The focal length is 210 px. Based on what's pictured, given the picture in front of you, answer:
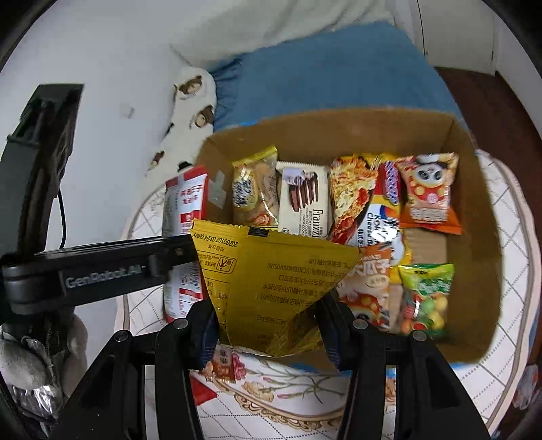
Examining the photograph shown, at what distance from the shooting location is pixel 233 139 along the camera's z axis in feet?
0.951

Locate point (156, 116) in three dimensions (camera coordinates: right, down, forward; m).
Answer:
(-0.750, -0.720, 1.102)

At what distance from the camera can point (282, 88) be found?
0.943 metres

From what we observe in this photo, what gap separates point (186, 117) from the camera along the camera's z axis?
3.713 feet

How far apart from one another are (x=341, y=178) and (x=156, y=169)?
44.55 inches

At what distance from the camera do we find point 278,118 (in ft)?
0.808

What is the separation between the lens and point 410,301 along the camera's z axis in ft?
0.641

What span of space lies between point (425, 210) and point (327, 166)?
0.518ft

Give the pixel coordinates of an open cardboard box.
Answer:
(481, 237)

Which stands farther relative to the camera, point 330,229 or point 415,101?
point 415,101

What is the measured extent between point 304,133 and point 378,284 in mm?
213

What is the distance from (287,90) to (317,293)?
1.109 metres

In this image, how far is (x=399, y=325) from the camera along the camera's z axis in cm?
19.7

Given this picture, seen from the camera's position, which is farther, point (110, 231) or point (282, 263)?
point (110, 231)

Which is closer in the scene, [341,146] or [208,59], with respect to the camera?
[341,146]

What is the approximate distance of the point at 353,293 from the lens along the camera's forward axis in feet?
0.702

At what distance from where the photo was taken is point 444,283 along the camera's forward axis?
17.8cm

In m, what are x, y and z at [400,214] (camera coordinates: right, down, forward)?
(0.172, -0.014, 0.236)
